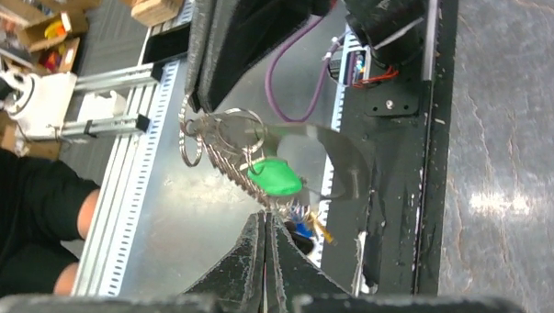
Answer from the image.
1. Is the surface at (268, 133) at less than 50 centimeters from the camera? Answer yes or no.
Yes.
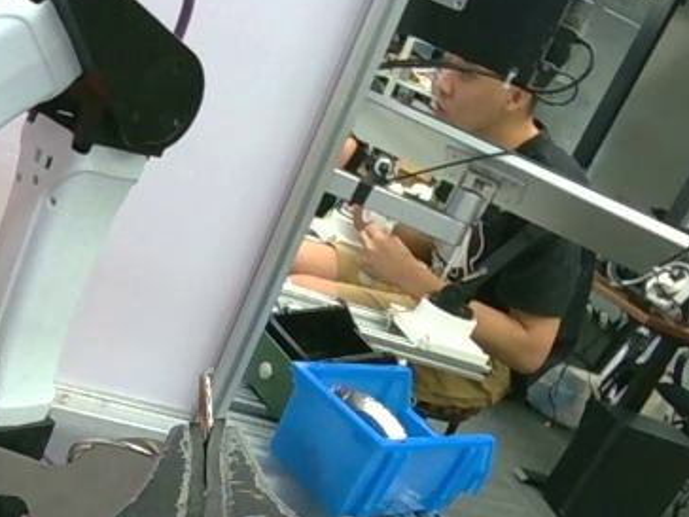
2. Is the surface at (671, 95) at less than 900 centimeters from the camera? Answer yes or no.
Yes.
